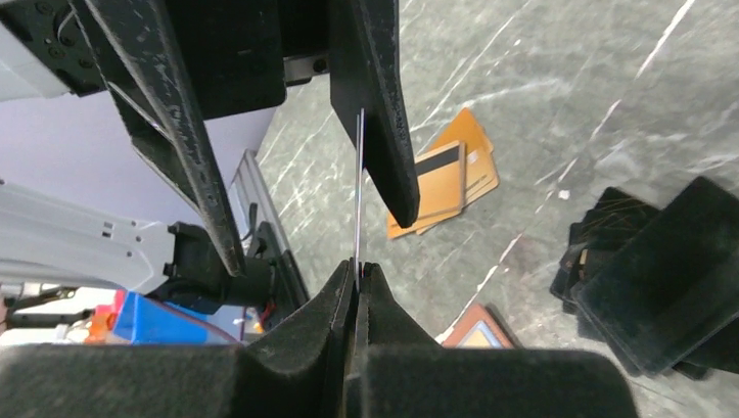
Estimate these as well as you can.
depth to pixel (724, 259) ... 19.0 cm
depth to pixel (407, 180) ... 13.1 cm
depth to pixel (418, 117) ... 40.5 cm
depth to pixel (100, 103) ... 64.2 cm
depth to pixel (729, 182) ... 20.2 cm
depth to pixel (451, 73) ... 38.0 cm
